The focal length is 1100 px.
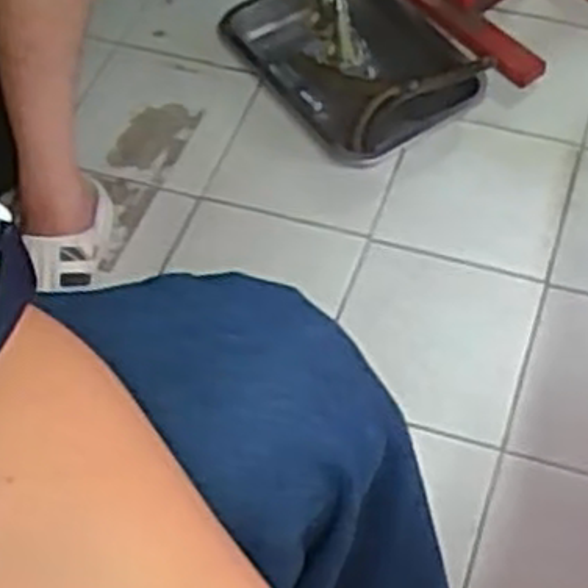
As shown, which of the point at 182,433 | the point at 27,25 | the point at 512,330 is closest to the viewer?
the point at 182,433

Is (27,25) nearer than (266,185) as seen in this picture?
Yes

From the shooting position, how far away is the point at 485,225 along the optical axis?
3.773 feet

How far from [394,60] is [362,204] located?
0.194 meters

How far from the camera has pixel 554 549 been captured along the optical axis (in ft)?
3.258

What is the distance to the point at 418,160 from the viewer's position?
1.184 meters

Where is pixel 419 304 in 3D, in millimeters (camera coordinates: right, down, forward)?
(129, 11, 1130)

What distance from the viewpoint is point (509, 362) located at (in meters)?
1.086

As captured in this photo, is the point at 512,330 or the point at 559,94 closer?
the point at 512,330

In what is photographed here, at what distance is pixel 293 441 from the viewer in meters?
0.481

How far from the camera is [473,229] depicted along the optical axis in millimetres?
1149

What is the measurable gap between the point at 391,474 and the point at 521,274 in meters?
0.551

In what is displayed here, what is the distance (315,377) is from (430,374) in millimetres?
607

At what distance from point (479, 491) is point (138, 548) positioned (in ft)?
2.212

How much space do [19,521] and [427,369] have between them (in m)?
0.734

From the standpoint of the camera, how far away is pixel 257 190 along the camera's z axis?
3.897 feet

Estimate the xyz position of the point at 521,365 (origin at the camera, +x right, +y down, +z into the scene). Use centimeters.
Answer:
(22.5, 7.1, 108.4)

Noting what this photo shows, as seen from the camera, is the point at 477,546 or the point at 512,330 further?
the point at 512,330

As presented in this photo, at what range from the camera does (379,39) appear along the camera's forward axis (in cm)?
125.7

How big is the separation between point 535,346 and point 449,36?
38.7 cm

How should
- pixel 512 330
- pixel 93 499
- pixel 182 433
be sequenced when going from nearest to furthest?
pixel 93 499 → pixel 182 433 → pixel 512 330

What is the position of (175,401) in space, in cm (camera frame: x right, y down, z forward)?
(-4.8, 4.3, 46.9)

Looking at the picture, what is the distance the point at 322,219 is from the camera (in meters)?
1.175
